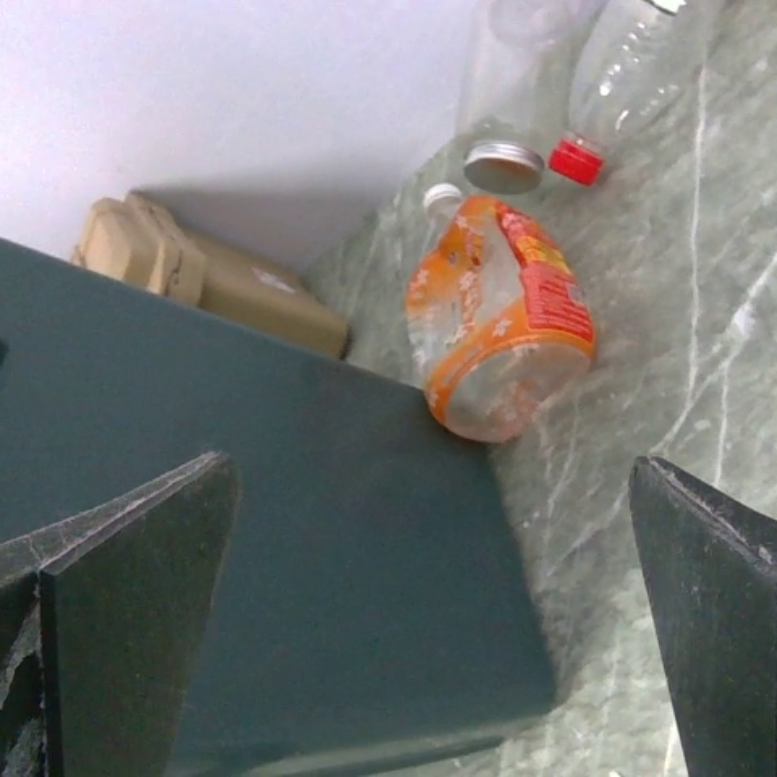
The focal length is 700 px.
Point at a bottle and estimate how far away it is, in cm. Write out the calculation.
Position in the image: (641, 57)
Opposite edges: (579, 59), (669, 101)
Size in the image = √((669 - 579)² + (101 - 59)²) = 99 px
Physical size ≈ 5.9 cm
Distance = focal length × physical size / size in the image = 700 × 5.9 / 99 = 41.7 cm
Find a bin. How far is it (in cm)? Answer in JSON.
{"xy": [7, 387], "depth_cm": 26.4}
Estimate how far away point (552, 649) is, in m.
0.397
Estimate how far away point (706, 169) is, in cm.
39.1
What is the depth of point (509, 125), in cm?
45.3
